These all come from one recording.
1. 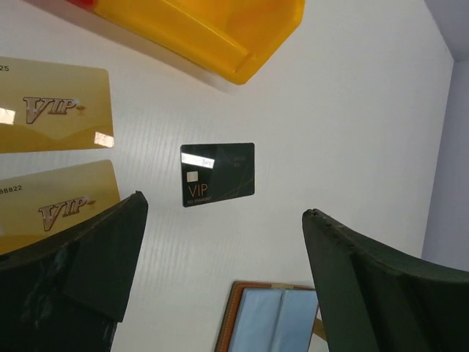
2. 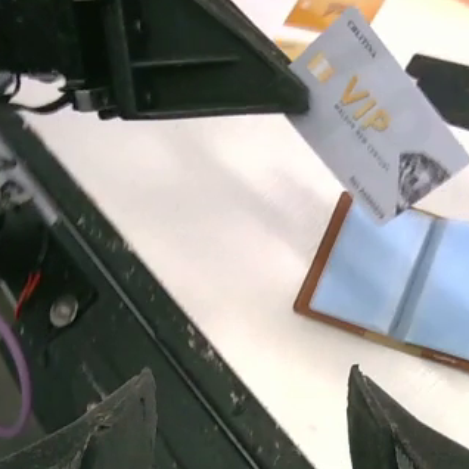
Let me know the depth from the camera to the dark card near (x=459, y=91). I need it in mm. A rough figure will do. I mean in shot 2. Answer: approximately 452 mm
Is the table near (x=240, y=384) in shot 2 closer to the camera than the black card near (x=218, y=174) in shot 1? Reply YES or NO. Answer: NO
